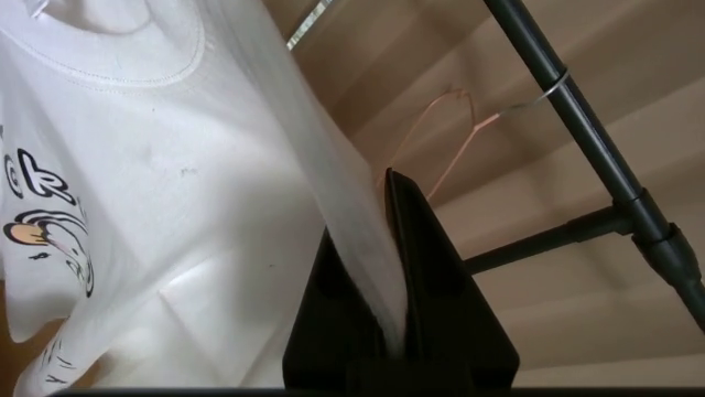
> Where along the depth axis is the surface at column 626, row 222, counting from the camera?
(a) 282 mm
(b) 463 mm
a
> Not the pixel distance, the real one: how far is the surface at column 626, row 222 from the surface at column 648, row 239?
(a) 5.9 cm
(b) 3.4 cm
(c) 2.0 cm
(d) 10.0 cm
c
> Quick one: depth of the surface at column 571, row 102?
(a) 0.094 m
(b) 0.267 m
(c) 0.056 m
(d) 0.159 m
b
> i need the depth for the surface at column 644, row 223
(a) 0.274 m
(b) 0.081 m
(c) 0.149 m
a
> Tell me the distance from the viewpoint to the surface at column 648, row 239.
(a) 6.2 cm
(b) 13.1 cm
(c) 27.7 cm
c
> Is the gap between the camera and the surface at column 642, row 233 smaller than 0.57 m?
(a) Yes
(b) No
a
